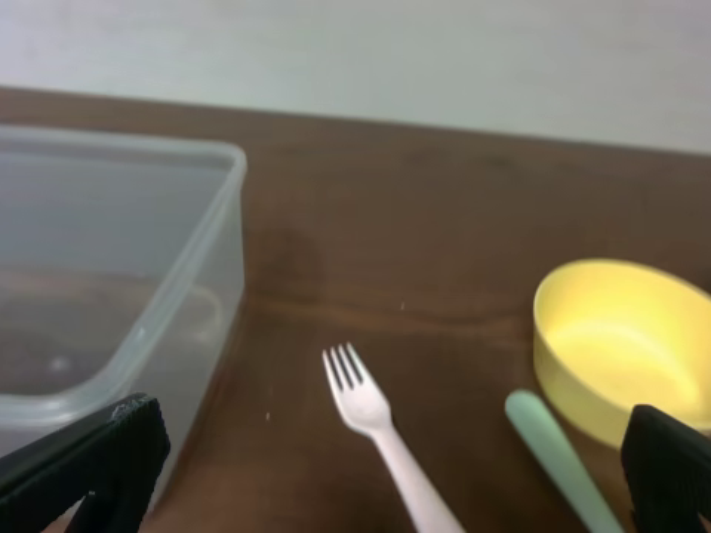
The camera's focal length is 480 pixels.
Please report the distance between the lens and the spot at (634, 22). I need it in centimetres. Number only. 47.2
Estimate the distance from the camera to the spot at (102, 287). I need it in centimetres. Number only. 33.4
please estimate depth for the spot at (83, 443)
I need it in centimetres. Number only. 7.6
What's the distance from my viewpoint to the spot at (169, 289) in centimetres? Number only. 18.8
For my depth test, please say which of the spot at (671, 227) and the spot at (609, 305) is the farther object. spot at (671, 227)
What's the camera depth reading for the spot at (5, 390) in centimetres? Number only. 26.8
